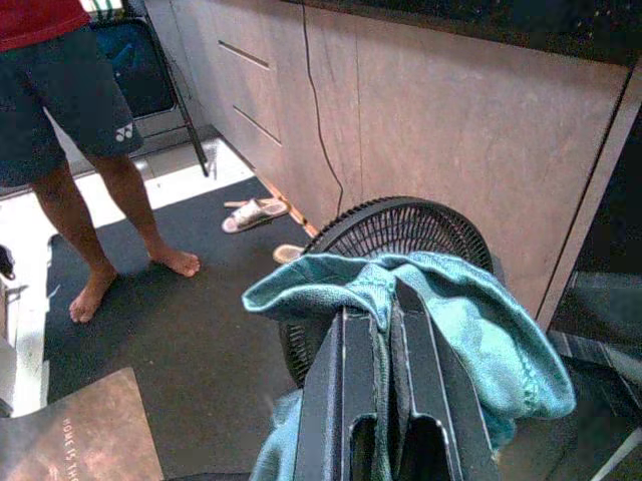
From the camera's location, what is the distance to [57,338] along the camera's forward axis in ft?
3.631

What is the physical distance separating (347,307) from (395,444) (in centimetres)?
3.1

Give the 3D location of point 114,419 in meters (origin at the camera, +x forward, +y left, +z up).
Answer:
(0.929, 0.475, -0.413)

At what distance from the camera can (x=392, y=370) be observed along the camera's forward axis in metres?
0.083

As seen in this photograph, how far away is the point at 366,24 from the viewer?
74.3 centimetres

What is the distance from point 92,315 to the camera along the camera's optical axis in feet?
3.803

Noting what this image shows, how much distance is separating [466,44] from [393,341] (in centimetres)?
59.5

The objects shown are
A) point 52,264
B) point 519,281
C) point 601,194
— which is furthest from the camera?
point 52,264

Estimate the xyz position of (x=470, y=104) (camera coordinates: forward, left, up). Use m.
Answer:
(0.602, -0.220, 0.200)

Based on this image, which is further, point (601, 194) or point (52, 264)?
point (52, 264)

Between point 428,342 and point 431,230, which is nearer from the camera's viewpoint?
point 428,342

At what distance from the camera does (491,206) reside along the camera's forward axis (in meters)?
0.640

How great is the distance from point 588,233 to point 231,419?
795 mm

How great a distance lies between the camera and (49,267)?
4.342ft

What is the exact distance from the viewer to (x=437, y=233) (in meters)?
0.549

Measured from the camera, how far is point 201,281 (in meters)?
1.229

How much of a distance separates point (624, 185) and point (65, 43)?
1.055 m

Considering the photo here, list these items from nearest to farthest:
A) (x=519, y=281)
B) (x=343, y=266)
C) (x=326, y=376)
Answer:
(x=326, y=376)
(x=343, y=266)
(x=519, y=281)

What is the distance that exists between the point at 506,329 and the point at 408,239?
1.395 feet

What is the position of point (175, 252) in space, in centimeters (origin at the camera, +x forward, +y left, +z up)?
(127.7, 46.3, -4.0)

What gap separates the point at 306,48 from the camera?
37.26 inches

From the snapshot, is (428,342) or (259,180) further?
(259,180)
